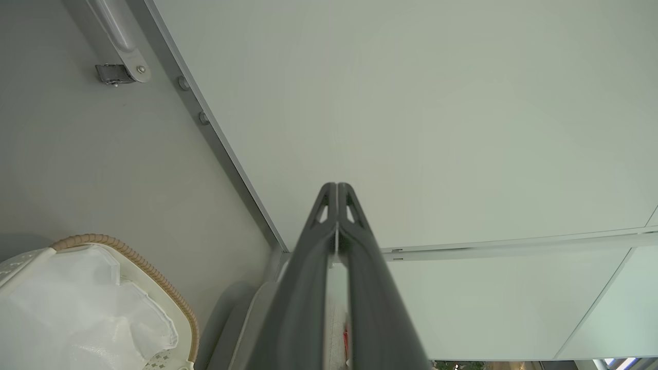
**Pixel column 294, row 136 closer than pixel column 274, row 212?**
Yes

**Camera distance of pixel column 459, row 127?**
22.4 inches

**So which is further, pixel column 257, row 175 or pixel column 272, row 31?**
Pixel column 257, row 175

**What is the direct line distance between pixel column 596, row 89 and pixel column 274, row 212?**
33.4 inches

**How far back from the lens is pixel column 596, row 89?**
18.7 inches

**Please tell me the depth of pixel column 604, row 169 as seen from the camera.**
22.7 inches

**Between pixel column 459, row 127 and pixel column 294, row 136, what's the distance?**
15.5 inches

